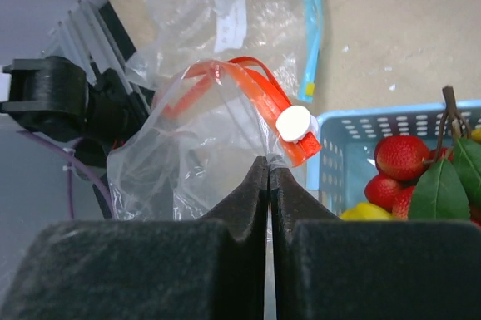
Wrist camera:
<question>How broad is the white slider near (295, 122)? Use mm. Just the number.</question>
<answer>15</answer>
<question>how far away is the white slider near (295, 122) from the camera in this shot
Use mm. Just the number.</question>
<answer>128</answer>
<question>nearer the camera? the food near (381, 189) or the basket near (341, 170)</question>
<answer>food</answer>
